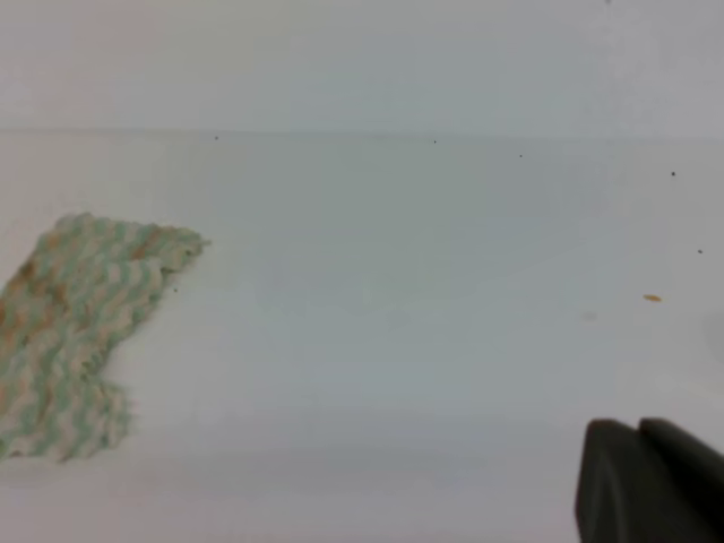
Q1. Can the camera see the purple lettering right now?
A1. nope

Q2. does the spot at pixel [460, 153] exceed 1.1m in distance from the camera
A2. nope

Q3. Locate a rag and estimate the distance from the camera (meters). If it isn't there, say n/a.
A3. [79, 327], 0.358m

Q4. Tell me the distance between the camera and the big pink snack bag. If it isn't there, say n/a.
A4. n/a

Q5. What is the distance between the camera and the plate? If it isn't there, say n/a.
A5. n/a

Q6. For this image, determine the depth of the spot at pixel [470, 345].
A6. 0.353m

